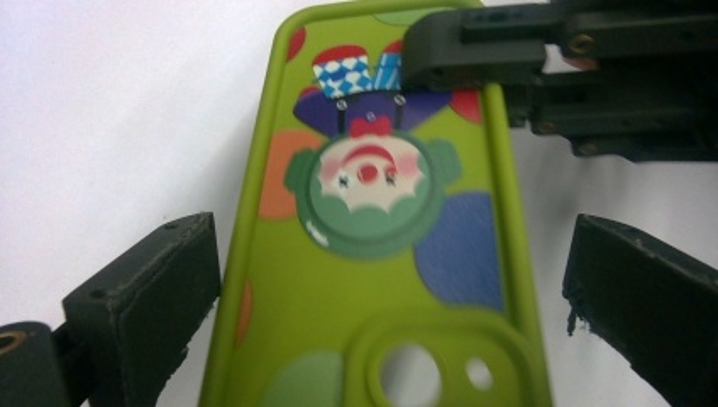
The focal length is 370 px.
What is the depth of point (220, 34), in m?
0.22
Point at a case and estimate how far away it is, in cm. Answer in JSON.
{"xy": [373, 255], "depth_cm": 10.0}
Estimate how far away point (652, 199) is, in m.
0.20
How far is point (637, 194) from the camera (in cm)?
19.8
